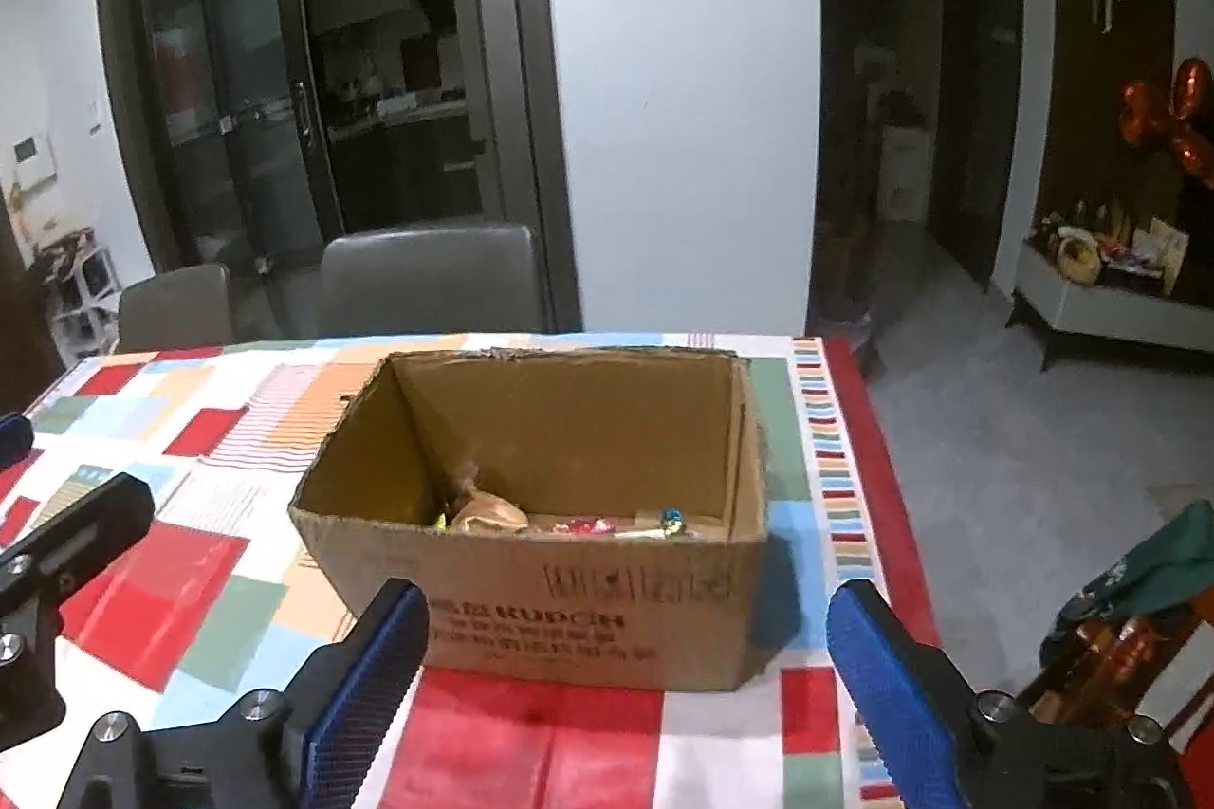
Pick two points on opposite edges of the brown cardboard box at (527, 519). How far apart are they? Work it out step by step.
Physical span: about 19.9 cm
Endpoints: (517, 676), (539, 351)
Apparent span = sqrt((539 - 517)^2 + (676 - 351)^2) = 326 px
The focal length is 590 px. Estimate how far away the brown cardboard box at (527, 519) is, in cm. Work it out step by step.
Depth = focal length * physical span / apparent span = 590 * 19.9 / 326 = 36.0 cm
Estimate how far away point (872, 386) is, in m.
1.810
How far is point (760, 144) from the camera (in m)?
1.210
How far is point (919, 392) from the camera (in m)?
1.770
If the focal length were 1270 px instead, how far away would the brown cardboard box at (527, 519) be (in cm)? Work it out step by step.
Depth = focal length * physical span / apparent span = 1270 * 19.9 / 326 = 77.5 cm
